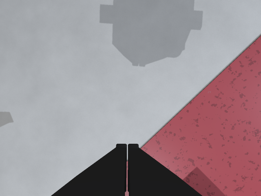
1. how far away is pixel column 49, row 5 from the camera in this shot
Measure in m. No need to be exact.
Approx. 0.20 m.
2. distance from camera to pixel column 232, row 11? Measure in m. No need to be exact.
Approx. 0.17 m.
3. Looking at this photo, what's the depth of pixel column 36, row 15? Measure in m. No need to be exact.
Approx. 0.20 m.
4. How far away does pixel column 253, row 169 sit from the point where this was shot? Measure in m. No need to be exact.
Approx. 0.17 m.
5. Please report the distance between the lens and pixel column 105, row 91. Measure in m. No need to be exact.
Approx. 0.19 m.
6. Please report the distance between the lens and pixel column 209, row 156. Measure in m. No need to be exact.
Approx. 0.18 m.
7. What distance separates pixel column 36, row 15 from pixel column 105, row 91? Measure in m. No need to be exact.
Approx. 0.13 m.
